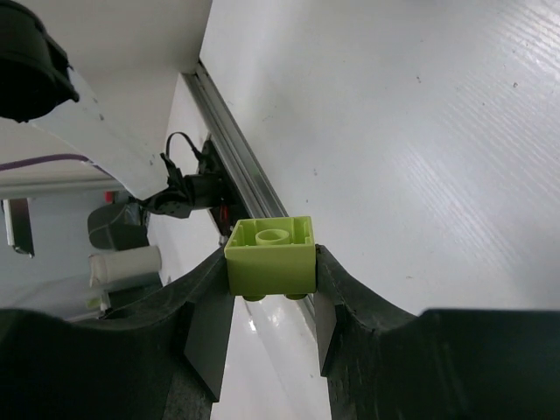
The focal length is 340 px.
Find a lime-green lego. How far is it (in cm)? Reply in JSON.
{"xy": [269, 251], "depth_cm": 12.0}
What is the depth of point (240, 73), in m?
0.534
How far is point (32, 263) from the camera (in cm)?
231.1
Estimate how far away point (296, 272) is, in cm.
12.2
